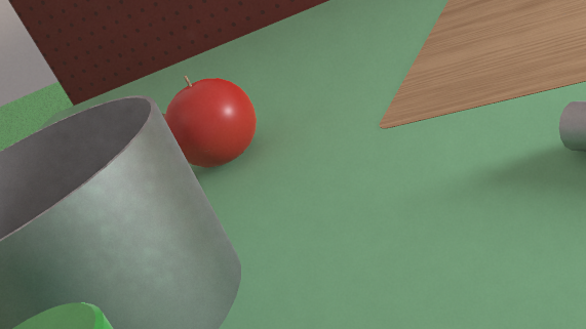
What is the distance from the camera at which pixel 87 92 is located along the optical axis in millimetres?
1237

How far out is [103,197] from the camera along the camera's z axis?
1.181 ft

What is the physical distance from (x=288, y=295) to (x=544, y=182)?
0.150 metres

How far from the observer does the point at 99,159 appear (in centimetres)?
52.2

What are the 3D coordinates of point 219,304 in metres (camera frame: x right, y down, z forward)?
(-0.042, 0.079, 0.416)

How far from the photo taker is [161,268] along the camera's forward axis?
0.384 meters

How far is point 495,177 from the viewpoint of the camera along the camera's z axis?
42.1 centimetres

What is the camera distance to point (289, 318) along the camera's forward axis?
39.1 cm

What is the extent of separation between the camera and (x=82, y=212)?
1.157ft

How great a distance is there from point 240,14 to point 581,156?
780mm

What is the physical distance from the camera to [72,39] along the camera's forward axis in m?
1.192

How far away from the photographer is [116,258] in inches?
14.38

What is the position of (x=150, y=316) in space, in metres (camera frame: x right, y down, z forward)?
(-0.073, 0.078, 0.379)

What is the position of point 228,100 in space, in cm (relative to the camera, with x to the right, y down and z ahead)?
(-5.3, -5.2, 59.8)
